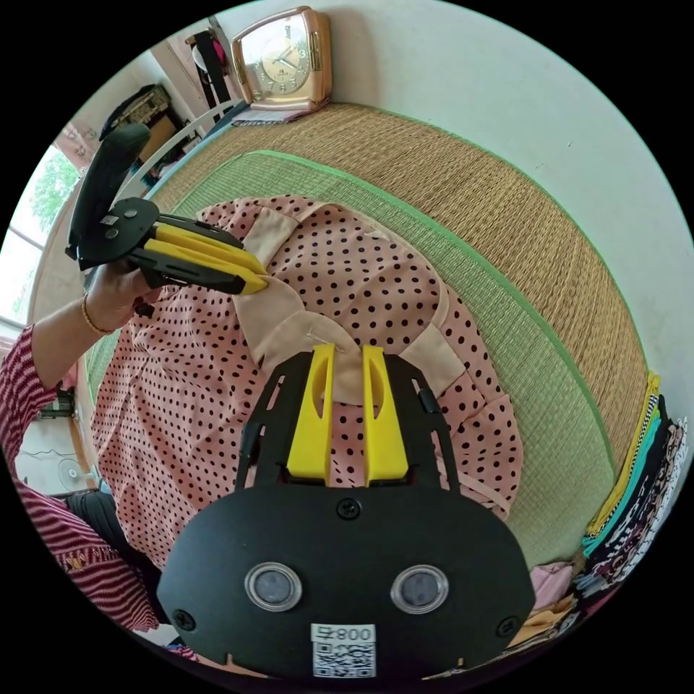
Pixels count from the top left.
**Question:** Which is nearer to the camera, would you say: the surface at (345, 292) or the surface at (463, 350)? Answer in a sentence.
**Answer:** The closer one is the surface at (463, 350).

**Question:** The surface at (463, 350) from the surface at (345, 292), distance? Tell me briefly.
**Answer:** approx 14.2 cm

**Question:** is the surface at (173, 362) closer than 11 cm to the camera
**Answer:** Nope

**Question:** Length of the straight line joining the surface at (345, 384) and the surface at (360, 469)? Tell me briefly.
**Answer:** Close to 9.4 cm.

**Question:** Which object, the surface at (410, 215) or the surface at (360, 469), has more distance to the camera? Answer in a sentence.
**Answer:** It would be the surface at (410, 215).

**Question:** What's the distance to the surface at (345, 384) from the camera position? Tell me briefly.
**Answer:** Depth: 20.5 cm.

